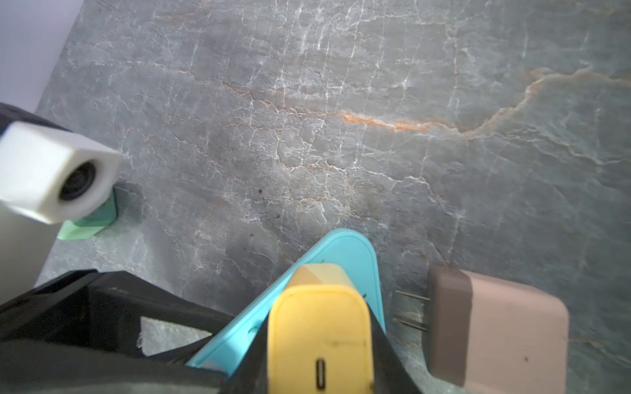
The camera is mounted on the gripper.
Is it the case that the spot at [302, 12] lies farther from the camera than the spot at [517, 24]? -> Yes.
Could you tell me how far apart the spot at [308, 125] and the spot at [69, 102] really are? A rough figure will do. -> The actual distance between the spot at [308, 125] and the spot at [69, 102] is close to 301 mm.
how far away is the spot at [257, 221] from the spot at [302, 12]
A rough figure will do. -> Measured point to point, the spot at [302, 12] and the spot at [257, 221] are 143 mm apart.
